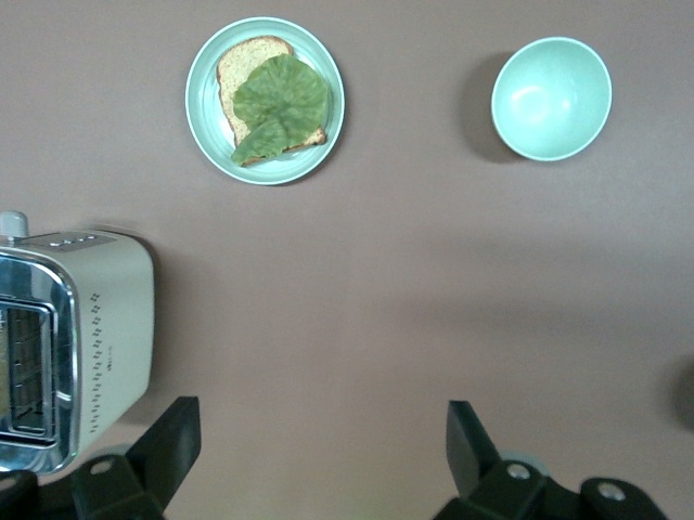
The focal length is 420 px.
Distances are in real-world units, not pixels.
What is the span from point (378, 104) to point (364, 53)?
0.212ft

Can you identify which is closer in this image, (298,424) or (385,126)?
(385,126)

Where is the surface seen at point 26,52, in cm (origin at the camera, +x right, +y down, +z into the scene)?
(-42.1, -27.6, 54.3)

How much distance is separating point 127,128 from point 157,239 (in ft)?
0.501

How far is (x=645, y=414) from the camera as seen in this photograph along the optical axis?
603 millimetres

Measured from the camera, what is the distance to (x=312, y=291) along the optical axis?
1.932 feet

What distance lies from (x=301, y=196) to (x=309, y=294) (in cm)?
13.5

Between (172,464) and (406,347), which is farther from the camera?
(406,347)

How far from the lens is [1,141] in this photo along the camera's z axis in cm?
56.5

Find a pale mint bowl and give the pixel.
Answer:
(552, 98)

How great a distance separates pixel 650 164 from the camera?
0.541m

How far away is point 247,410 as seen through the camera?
0.628 meters

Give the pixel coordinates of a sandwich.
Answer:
[267, 104]

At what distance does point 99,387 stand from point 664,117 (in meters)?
0.762

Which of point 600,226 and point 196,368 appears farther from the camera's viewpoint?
point 196,368

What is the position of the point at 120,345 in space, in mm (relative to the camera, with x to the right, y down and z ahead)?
(-279, 98, 508)

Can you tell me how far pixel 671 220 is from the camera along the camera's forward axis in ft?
1.812

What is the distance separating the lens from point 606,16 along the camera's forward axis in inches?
20.16

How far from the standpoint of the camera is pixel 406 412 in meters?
0.617
